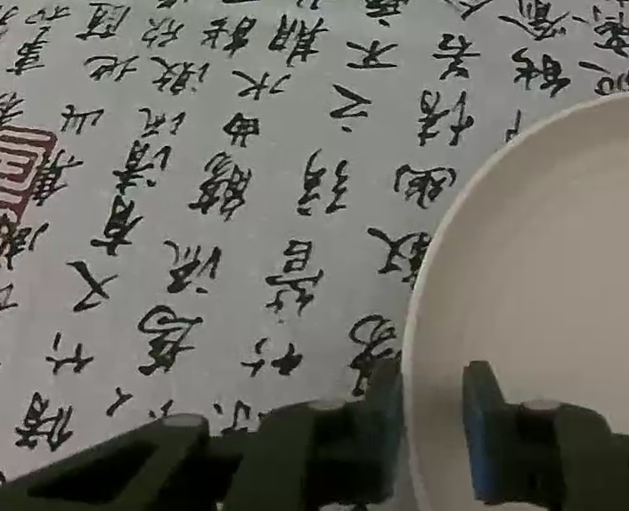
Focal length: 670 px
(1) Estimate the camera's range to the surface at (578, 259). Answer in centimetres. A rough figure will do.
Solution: 19 centimetres.
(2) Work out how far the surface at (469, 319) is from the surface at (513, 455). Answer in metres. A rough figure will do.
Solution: 0.08 metres.
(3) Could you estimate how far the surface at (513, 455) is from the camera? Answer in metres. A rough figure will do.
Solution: 0.10 metres.
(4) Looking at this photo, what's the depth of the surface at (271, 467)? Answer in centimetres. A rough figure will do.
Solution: 8 centimetres.
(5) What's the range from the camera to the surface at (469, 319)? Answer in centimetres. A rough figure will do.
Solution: 18 centimetres.
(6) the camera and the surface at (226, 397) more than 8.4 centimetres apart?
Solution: Yes.
